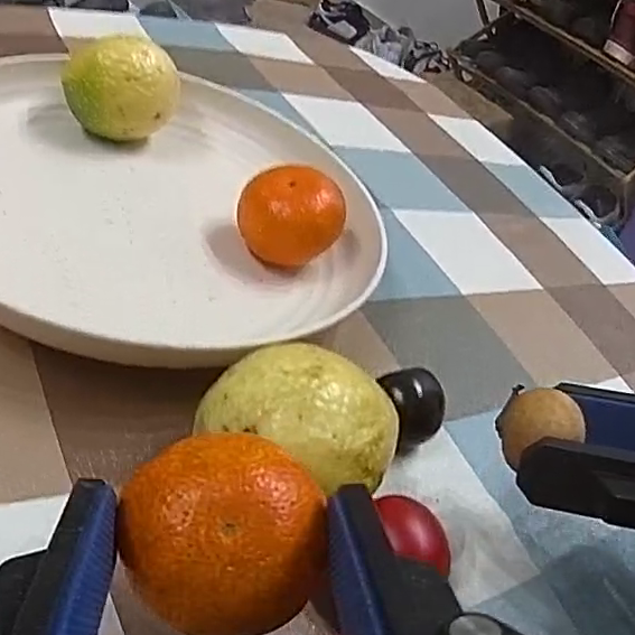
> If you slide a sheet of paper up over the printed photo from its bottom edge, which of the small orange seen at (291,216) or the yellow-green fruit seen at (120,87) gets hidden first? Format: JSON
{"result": "the small orange"}
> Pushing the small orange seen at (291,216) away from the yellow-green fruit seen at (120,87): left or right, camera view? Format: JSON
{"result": "right"}
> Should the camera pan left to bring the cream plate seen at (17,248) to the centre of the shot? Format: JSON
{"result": "yes"}
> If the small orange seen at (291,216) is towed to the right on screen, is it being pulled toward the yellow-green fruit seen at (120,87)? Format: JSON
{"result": "no"}
